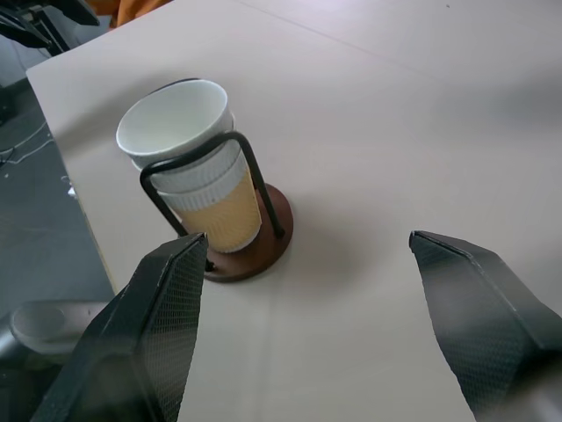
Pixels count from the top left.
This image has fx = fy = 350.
Please tell me the depth of the holder at (262,242) as seen from the camera.
A: 0.289 meters
B: 0.088 meters
C: 0.525 meters
D: 0.159 meters
-> A: 0.289 meters
Tell me the distance from the camera to the cups at (190,167).
A: 0.200 meters
B: 0.095 meters
-> A: 0.200 meters
I'd like the distance from the camera to the spot at pixel (76,311).
A: 1.275 meters
B: 0.281 meters
C: 0.465 meters
D: 0.770 meters
-> C: 0.465 meters
Report the depth value at the spot at pixel (484,291).
A: 0.121 meters
B: 0.068 meters
-> B: 0.068 meters
The spot at pixel (262,231) — depth?
A: 0.064 meters
B: 0.137 meters
C: 0.295 meters
D: 0.635 meters
-> C: 0.295 meters
Camera-to-spot at pixel (165,295) range?
A: 0.067 meters
B: 0.125 meters
-> A: 0.067 meters
Please tell me the depth of the spot at pixel (476,386) as seen from the camera.
A: 0.032 meters
B: 0.070 meters
C: 0.015 meters
-> B: 0.070 meters
how far away is the spot at pixel (273,18) from the camera in this shot
A: 0.536 meters
B: 0.933 meters
-> A: 0.536 meters
